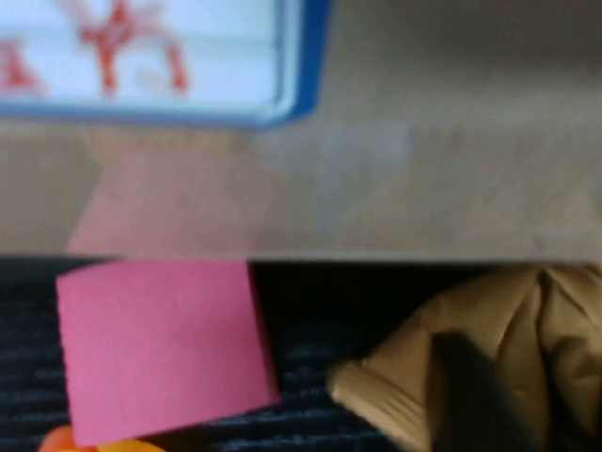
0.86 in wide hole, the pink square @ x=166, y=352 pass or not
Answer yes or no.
no
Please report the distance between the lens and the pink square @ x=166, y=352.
10.7 cm or so.
